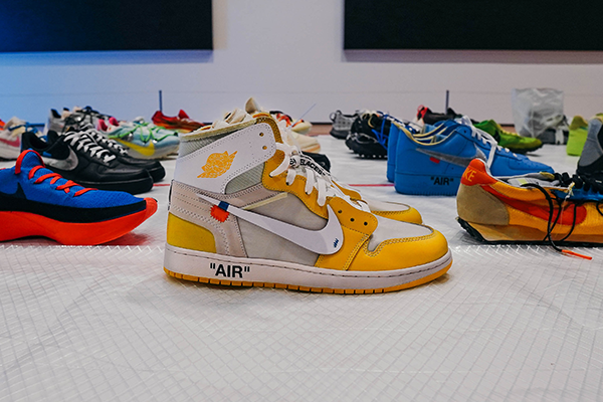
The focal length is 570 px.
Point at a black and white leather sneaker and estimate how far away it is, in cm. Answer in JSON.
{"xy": [87, 162], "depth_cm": 108.2}
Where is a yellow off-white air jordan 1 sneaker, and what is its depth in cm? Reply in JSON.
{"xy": [283, 221], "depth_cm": 57.5}
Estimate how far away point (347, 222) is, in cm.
58.8
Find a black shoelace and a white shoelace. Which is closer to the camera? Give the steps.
Black shoelace: at (598, 206), depth ~ 72.9 cm
White shoelace: at (310, 176), depth ~ 58.6 cm
Compare the depths: 58.6 < 72.9
Answer: white shoelace
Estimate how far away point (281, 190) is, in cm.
57.2
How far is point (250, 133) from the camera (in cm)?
56.0
